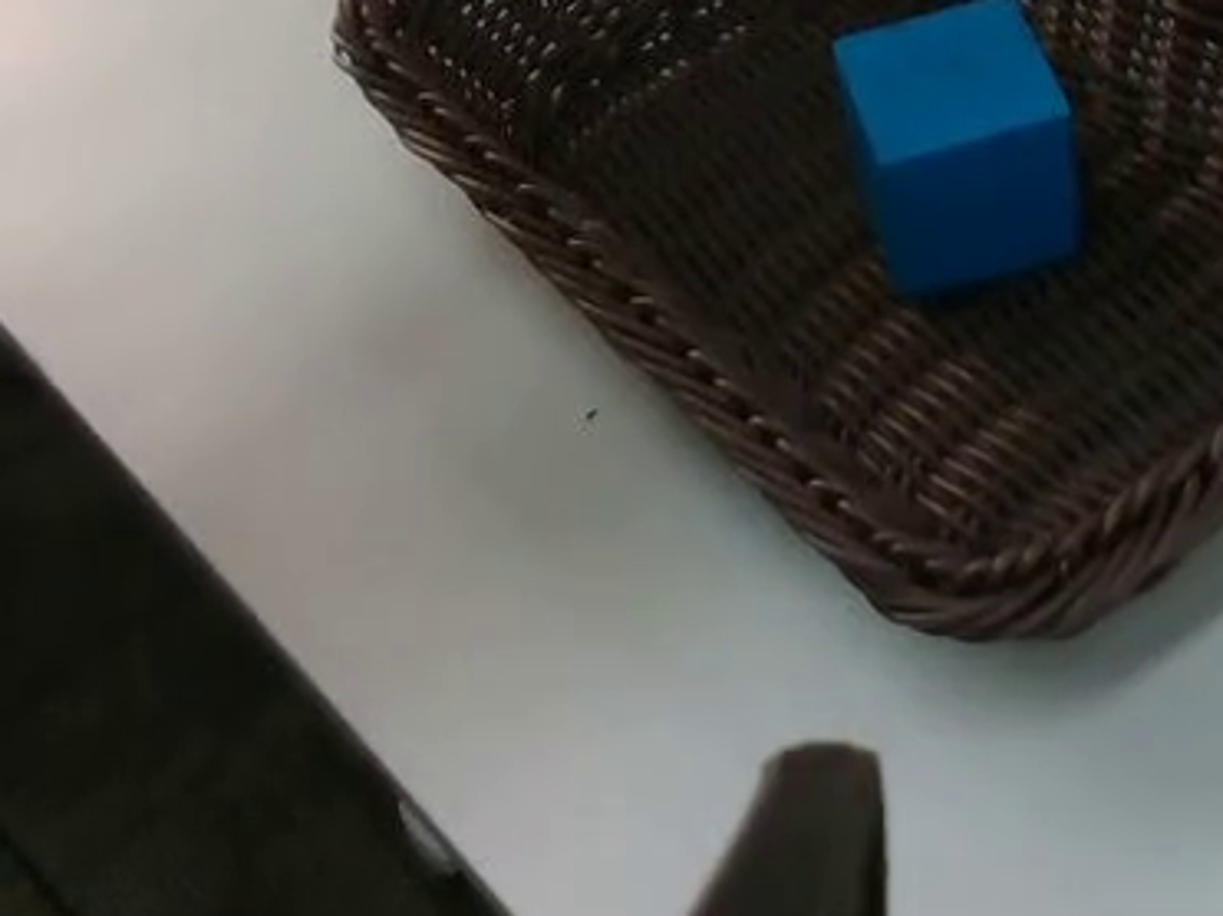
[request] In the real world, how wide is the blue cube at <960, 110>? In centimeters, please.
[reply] 5.2 centimeters
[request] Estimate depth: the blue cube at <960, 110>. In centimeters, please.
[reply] 48.9 centimeters
